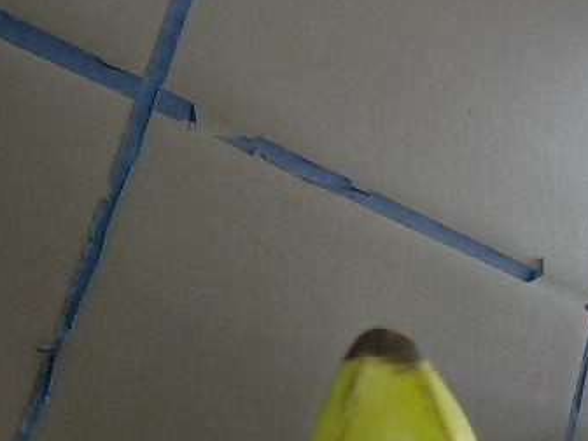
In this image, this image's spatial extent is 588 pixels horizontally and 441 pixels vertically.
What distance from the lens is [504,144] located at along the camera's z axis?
504 millimetres

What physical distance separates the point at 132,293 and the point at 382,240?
15.0 centimetres

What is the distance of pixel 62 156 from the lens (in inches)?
12.82

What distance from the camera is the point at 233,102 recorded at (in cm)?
37.4

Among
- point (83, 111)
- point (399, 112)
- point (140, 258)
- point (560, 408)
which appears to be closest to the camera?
point (83, 111)

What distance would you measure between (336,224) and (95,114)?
143 millimetres

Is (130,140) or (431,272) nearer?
(130,140)

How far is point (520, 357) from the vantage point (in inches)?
21.04

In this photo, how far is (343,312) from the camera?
43.1 centimetres

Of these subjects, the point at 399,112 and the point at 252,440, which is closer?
the point at 252,440

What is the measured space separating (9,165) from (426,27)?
243 millimetres

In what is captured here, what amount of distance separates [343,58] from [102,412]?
20.5 centimetres

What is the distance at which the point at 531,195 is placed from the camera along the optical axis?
52.6 cm

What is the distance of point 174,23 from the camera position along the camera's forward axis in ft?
1.150

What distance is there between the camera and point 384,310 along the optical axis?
0.449 metres

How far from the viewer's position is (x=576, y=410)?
58.4 centimetres

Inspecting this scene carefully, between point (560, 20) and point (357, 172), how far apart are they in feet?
0.680

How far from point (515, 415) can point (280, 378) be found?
205 millimetres

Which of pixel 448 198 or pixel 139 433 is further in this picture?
pixel 448 198

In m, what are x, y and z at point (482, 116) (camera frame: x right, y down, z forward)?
(0.114, -0.063, 0.486)

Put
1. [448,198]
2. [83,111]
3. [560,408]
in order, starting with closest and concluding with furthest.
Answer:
[83,111] → [448,198] → [560,408]

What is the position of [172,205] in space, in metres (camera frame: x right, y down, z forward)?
(-0.053, -0.007, 0.359)

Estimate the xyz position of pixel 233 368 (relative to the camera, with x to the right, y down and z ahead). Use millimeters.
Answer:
(-28, 69, 389)
